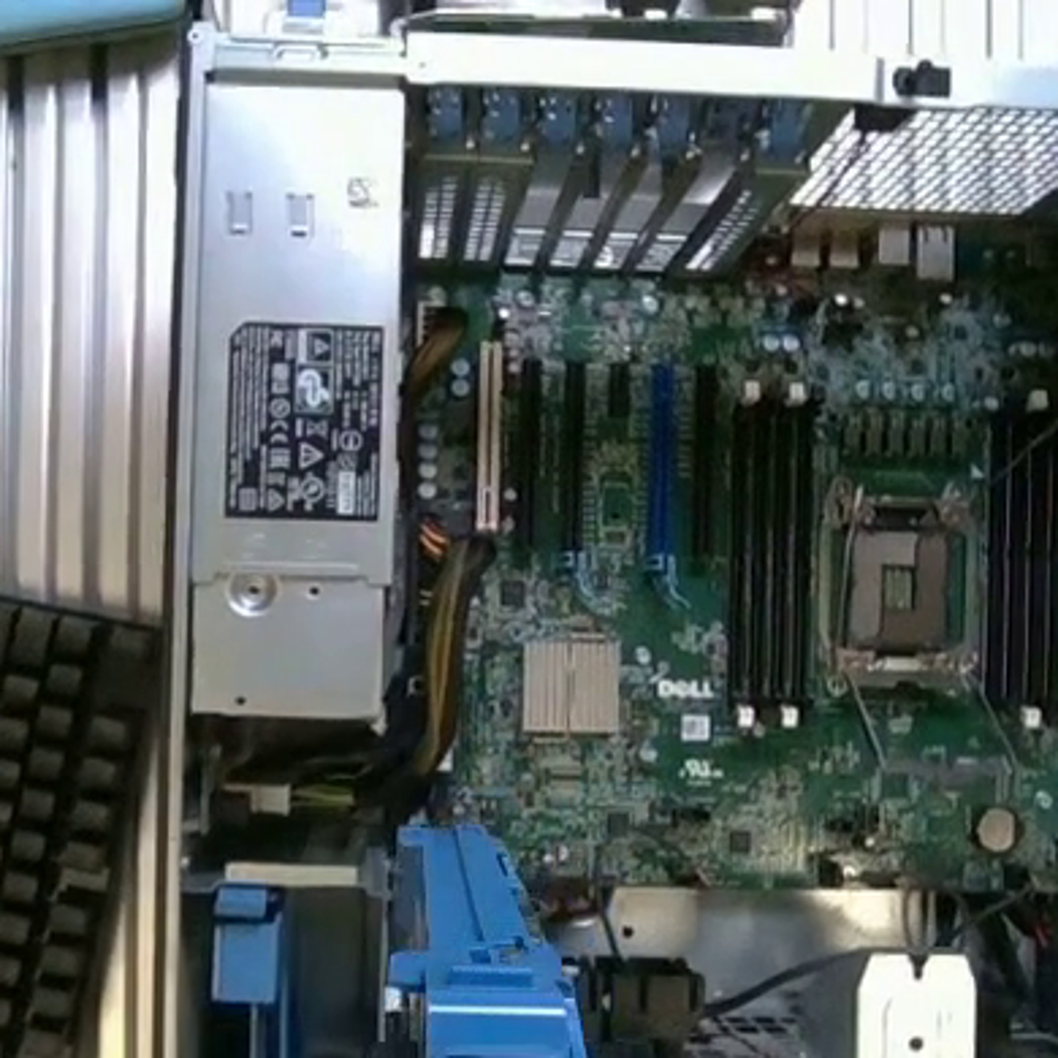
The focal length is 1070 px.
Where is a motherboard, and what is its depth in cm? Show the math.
Position in the image: (774, 630)
Edge pixels: (741, 282), (779, 885)
Size in pixels = √((779 - 741)² + (885 - 282)²) = 604 px
Real size ≈ 28.4 cm
Depth = focal length · real size / size in pixels = 1070 · 28.4 / 604 = 50.3 cm
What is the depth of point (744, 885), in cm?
49.9
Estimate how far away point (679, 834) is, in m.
0.497
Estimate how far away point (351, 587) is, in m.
0.350
